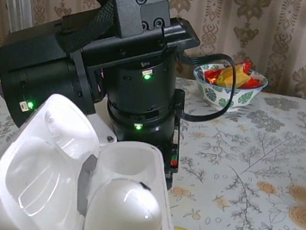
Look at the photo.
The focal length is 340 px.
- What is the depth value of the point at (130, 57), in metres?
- Close to 0.225m.
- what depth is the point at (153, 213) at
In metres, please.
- I'd say 0.065m.
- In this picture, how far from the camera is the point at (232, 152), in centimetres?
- 47.3cm.
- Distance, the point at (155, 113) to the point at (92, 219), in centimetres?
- Around 20.1cm.
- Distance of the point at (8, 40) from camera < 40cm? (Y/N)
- Y
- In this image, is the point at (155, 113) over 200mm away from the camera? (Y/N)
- Y
